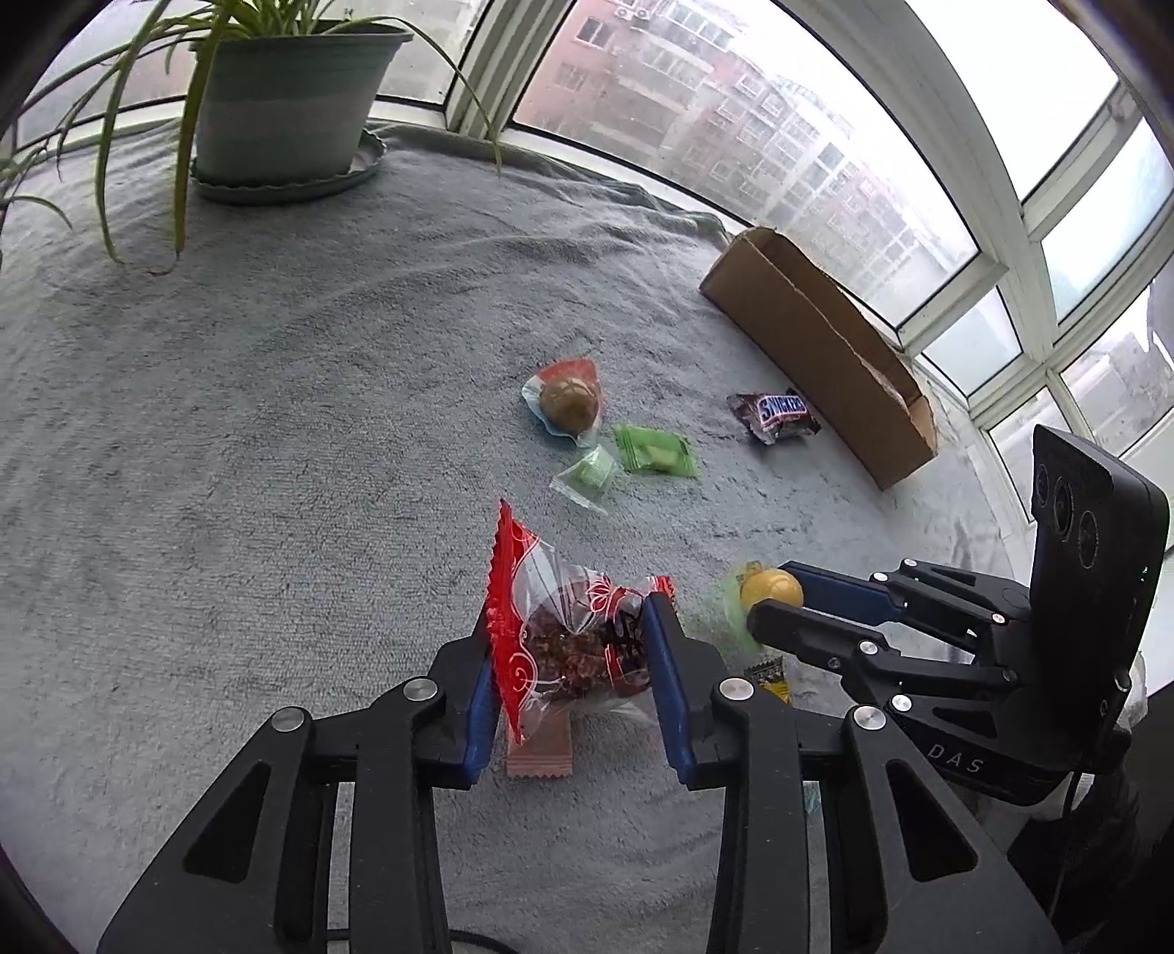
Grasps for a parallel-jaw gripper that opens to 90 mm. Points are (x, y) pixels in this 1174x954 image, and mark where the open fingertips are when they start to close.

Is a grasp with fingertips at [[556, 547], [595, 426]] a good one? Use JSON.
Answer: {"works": false, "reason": "blocked"}

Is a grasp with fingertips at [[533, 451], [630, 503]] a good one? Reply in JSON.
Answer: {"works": true}

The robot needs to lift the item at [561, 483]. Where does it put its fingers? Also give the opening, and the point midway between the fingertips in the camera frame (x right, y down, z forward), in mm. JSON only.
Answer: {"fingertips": [[531, 515], [621, 453]], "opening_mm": 58, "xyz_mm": [1, -3, 184]}

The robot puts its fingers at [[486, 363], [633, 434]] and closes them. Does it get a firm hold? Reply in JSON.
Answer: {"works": true}

